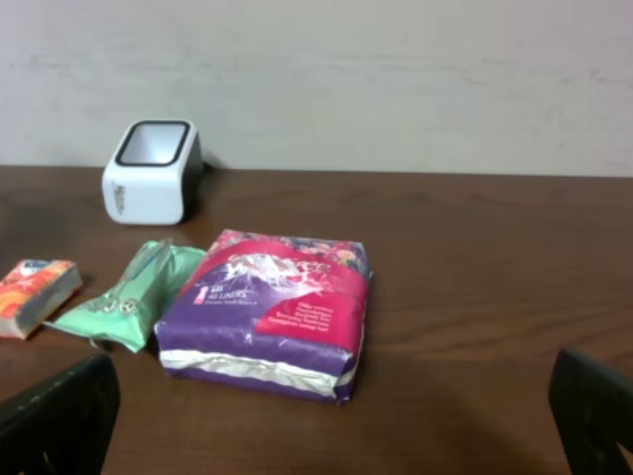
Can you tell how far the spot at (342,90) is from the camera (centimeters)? 54.6 centimeters
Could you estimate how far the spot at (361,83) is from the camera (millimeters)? 541 millimeters
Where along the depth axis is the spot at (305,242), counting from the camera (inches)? 13.4 inches
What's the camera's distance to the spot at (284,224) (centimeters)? 47.9 centimeters
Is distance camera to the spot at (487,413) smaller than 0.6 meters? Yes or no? yes
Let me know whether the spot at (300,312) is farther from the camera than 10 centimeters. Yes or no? yes
